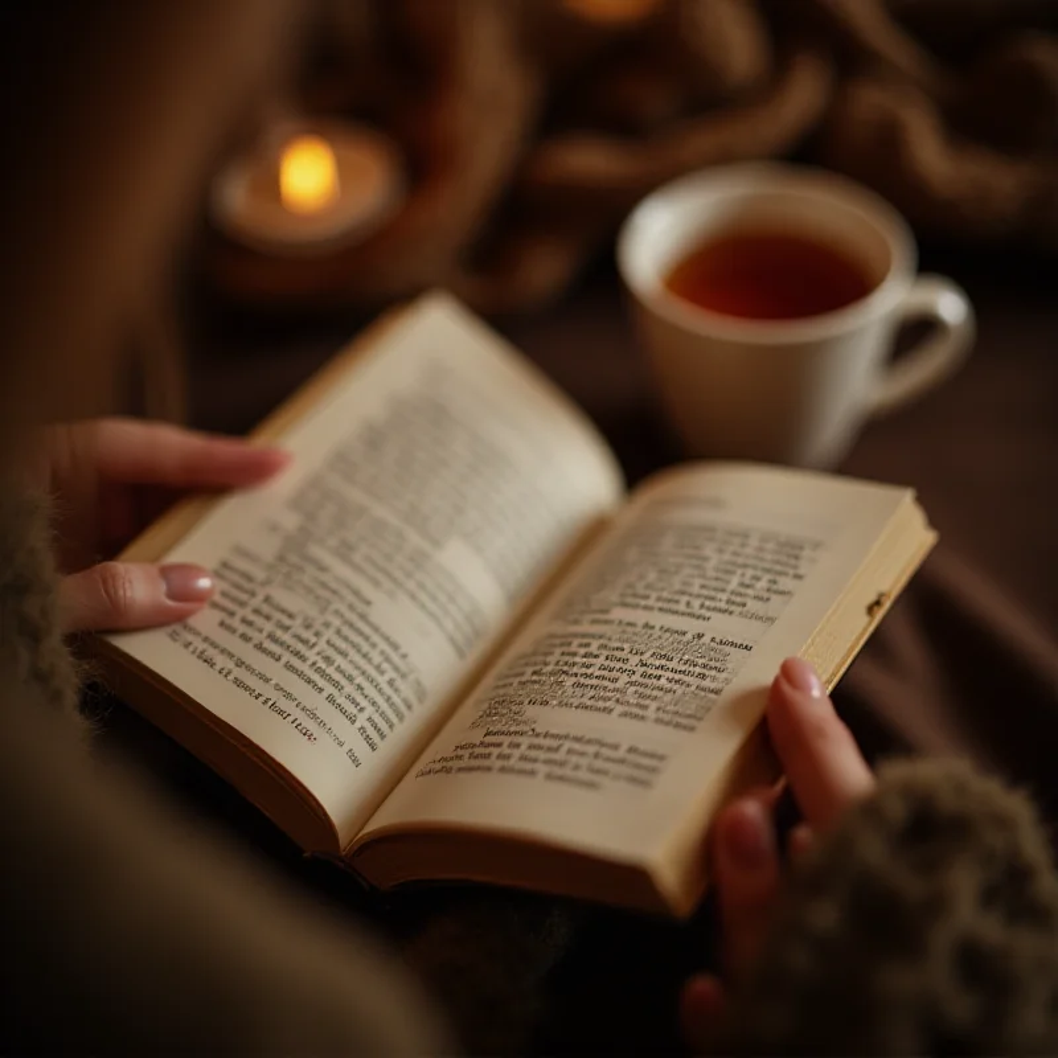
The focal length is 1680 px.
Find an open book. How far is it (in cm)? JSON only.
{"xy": [497, 626], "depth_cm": 44.8}
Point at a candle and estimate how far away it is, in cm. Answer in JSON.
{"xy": [308, 188], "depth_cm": 57.4}
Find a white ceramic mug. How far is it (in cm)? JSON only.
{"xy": [795, 355], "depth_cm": 48.3}
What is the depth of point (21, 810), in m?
0.321
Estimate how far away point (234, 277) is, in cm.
57.3
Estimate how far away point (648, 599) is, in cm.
42.5
